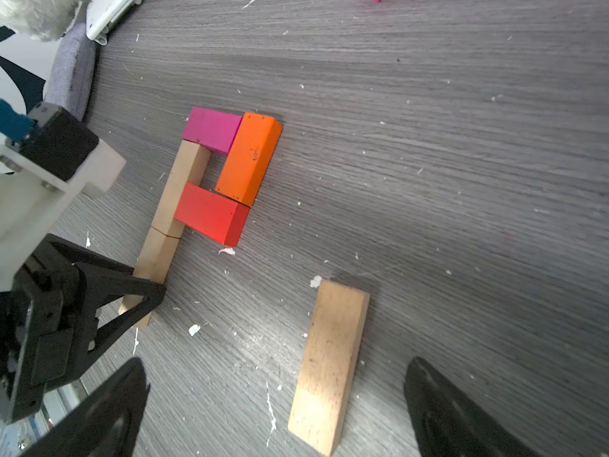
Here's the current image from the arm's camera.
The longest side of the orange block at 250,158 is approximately 6.0 centimeters.
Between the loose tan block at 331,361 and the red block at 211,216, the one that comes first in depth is the loose tan block.
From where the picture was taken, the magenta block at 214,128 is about 22.0 centimeters away.
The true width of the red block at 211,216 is 3.0 centimeters.
